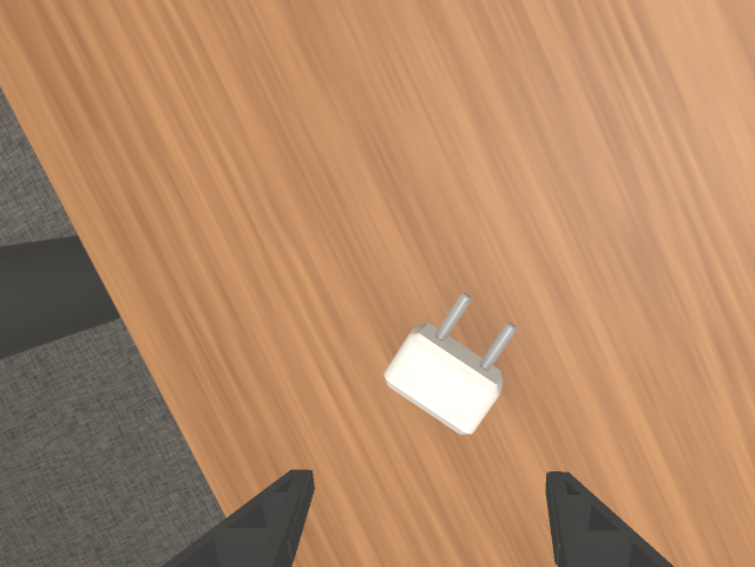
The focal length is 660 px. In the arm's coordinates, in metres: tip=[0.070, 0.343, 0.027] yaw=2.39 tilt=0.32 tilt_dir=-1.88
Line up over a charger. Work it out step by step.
Charger: pixel (448, 372)
Spot straight below the gripper: (467, 394)
Gap right in the picture ≈ -0.005 m
Gap up in the picture ≈ 0.007 m
Picture right, in the arm's axes = (cos(yaw), sin(yaw)) = (cos(2.39), sin(2.39)) = (-0.731, 0.683)
Picture up, in the arm's axes = (-sin(yaw), cos(yaw)) = (-0.683, -0.731)
Move = gap right × picture right + gap up × picture up = -0.005 × (-0.731, 0.683) + 0.007 × (-0.683, -0.731) = (-0.001, -0.009) m
Target = tip + move = (0.070, 0.343) + (-0.001, -0.009) = (0.069, 0.334) m
Length of the move = √((-0.001)² + (-0.009)²) = 0.009 m
Lined up to begin with (within 0.02 m)? 0.009 < 0.02, so yes
